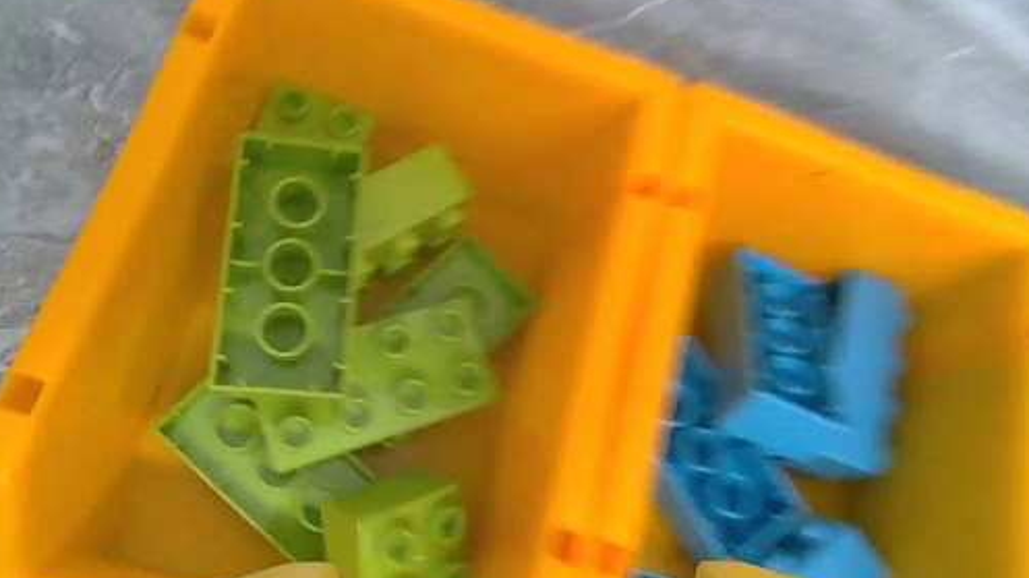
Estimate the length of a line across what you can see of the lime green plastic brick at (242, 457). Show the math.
Real span ~ 4.9 cm
Edges: (170, 412), (322, 508)
Span in the image = sqrt((322 - 170)**2 + (508 - 412)**2) = 180 px
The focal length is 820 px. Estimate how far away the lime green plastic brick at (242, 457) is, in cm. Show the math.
Distance from the camera = focal length * real span / span in the image = 820 * 4.9 / 180 = 22.3 cm
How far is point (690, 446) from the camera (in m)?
0.245
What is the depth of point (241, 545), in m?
0.226
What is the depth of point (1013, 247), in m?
0.229
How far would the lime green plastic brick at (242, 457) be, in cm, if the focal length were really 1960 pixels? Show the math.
Distance from the camera = focal length * real span / span in the image = 1960 * 4.9 / 180 = 53.4 cm
